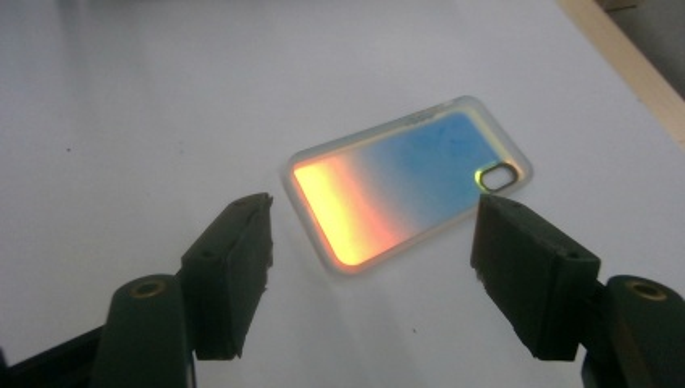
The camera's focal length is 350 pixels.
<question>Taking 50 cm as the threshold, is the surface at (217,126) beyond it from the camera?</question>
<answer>No</answer>
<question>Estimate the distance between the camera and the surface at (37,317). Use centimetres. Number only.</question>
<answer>15.2</answer>
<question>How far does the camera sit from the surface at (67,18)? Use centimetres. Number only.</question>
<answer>22.3</answer>
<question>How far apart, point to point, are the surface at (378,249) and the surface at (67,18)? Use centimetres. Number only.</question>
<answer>24.5</answer>
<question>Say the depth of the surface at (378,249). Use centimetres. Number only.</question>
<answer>19.8</answer>
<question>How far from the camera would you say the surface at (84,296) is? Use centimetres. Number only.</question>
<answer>15.9</answer>
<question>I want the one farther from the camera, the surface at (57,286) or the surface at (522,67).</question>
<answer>surface at (522,67)</answer>
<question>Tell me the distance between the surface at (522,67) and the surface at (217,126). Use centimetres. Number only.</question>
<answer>25.5</answer>
